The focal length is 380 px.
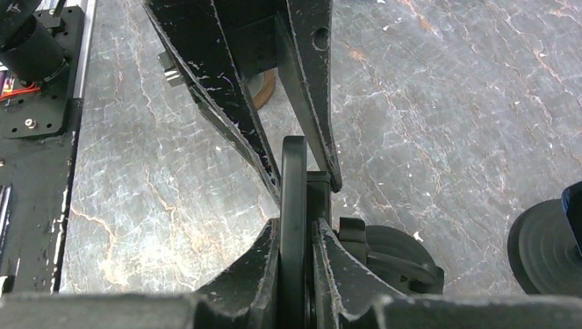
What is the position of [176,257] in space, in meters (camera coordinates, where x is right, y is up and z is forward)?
(-0.111, -0.091, 0.369)

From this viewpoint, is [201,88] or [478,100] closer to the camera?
[201,88]

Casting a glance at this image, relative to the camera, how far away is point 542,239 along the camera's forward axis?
331 mm

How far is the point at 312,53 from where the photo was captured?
16.1cm

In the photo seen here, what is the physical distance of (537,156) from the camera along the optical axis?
0.386m

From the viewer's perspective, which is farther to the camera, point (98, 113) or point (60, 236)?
point (98, 113)

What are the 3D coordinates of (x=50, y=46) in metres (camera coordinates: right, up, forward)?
(-0.277, 0.135, 0.450)

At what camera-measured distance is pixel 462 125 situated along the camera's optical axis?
1.341 feet

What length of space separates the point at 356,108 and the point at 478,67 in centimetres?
15.4

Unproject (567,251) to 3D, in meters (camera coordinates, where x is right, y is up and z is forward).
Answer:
(0.245, -0.077, 0.323)

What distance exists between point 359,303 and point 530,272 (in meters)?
0.327

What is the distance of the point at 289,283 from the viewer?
0.105 m

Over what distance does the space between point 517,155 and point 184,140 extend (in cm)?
35.7

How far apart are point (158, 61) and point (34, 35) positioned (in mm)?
129

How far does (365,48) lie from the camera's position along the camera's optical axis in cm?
46.7

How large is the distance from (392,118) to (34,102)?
41.5 cm

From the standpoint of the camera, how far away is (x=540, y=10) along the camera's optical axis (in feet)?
1.552

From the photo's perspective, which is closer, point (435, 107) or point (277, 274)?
point (277, 274)

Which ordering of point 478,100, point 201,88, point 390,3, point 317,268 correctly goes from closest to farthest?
point 317,268 < point 201,88 < point 478,100 < point 390,3

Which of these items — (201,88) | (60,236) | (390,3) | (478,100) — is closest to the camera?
(201,88)

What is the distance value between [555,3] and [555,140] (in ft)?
0.675

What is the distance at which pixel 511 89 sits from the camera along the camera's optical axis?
42.4cm

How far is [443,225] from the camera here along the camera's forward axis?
36.2cm
